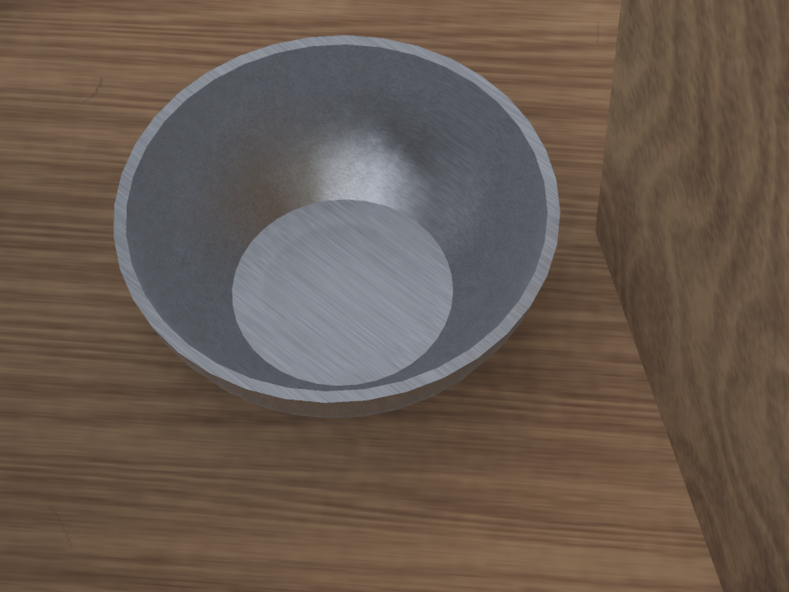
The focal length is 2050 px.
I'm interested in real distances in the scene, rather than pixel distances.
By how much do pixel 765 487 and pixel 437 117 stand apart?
0.486 ft

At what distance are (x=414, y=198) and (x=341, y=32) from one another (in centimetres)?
6.7

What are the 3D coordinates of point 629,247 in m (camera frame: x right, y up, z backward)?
(0.058, 0.012, -0.506)

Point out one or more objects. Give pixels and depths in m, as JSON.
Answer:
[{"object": "bowl", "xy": [337, 224], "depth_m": 0.538}]

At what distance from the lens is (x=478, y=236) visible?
0.526m

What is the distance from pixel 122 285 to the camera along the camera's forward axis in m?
0.534

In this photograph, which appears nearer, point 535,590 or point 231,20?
point 535,590

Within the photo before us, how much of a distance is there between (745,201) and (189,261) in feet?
0.561

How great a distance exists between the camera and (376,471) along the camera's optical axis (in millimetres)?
503

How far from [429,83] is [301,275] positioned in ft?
0.195

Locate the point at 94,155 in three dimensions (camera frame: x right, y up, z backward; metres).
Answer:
(-0.082, 0.038, -0.557)

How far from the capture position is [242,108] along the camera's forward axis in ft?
1.732

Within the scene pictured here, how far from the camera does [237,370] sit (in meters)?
0.503

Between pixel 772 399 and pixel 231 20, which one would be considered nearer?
pixel 772 399

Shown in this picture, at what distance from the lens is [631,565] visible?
1.602 ft

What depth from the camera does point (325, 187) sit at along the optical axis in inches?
21.31

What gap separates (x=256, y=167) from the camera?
0.535 metres

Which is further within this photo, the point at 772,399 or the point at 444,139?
the point at 444,139
